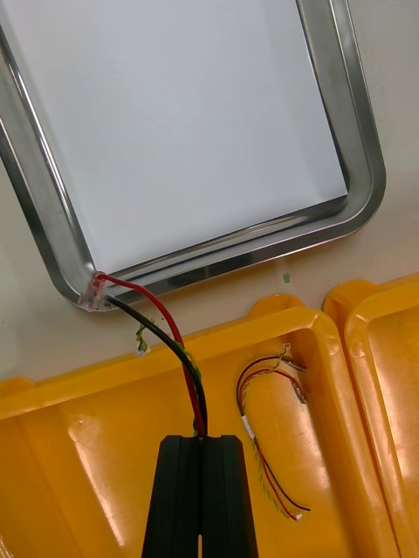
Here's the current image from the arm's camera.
From this vantage point, how far off is the point at (73, 257)? Answer in mm. Answer: It's 274 millimeters away.
How far into the scene is the point at (207, 43), counting from the camera? Answer in mm. Answer: The point at (207, 43) sits about 253 millimeters away.
Does the camera see the point at (157, 407) at a greater distance than the point at (311, 322)? Yes or no? Answer: yes
Range to the point at (186, 199)? Answer in mm. Answer: Approximately 275 millimeters.
Give me the range from the camera to the point at (123, 37). Answer in mm. Answer: It's 254 millimeters away.
Tell me the distance from the viewpoint to the point at (163, 357). Answer in mm. Answer: 233 millimeters, roughly.
